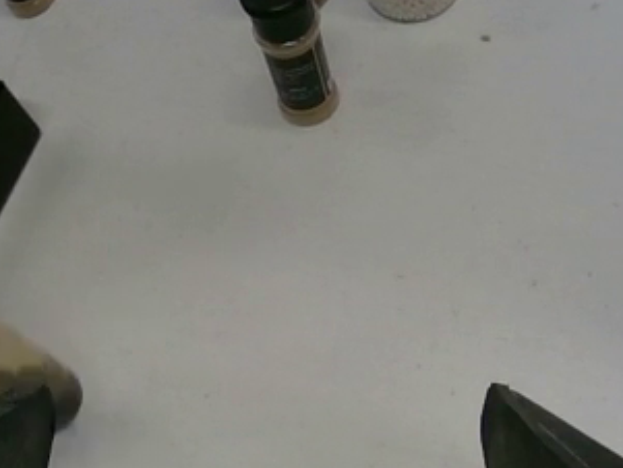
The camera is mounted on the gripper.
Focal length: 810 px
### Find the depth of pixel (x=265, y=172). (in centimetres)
53.4 centimeters

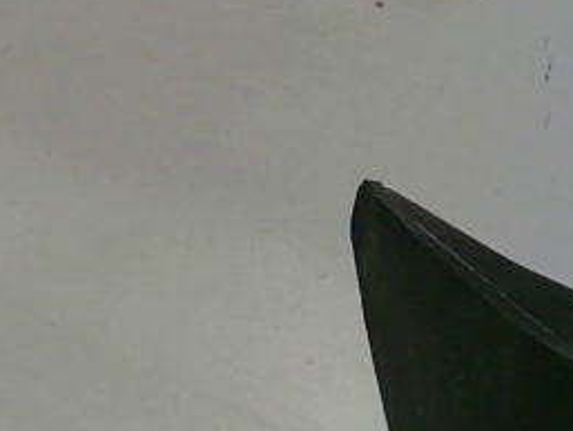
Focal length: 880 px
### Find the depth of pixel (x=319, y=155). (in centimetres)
53.4 centimeters

